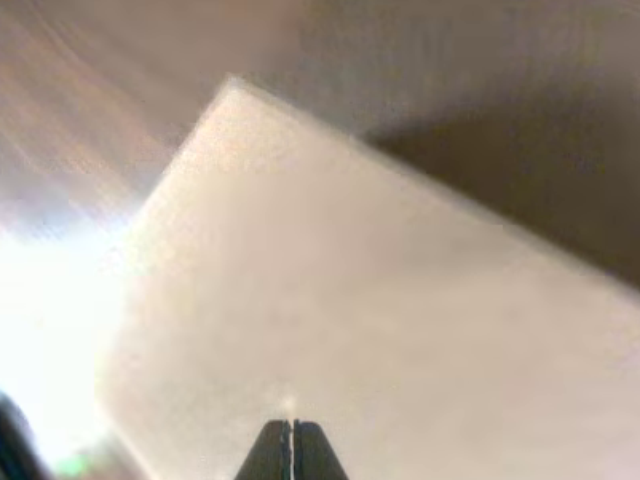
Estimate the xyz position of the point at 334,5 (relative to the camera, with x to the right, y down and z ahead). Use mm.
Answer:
(8, -137, 305)

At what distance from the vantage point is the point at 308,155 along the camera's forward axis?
0.18m

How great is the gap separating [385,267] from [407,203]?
2.1 centimetres

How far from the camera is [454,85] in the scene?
265mm

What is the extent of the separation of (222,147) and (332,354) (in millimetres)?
90

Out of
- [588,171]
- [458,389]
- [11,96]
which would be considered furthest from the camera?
[11,96]

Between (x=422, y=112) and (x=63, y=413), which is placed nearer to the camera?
(x=422, y=112)

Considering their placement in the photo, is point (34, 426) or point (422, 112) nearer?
point (422, 112)

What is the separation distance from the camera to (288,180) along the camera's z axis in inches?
7.20

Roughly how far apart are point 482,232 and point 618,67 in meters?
0.13

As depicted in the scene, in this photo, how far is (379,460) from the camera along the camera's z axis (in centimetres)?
15.0

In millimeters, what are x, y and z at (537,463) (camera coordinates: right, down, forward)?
(55, 57, 132)

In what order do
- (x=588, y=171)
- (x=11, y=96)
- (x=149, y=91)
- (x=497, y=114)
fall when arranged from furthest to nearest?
(x=11, y=96) → (x=149, y=91) → (x=497, y=114) → (x=588, y=171)

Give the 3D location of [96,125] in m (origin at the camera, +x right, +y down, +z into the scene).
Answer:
(-0.180, -0.093, 0.410)

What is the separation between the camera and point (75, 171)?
0.42 metres

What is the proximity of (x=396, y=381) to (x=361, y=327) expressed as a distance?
19 millimetres

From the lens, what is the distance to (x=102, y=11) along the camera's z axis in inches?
16.45

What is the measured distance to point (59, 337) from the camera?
1.356ft

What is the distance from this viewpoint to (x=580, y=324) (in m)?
0.14

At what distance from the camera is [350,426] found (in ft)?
0.51

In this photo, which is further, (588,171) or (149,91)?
(149,91)

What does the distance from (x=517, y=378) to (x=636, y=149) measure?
0.14 m

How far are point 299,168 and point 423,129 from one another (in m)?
0.11
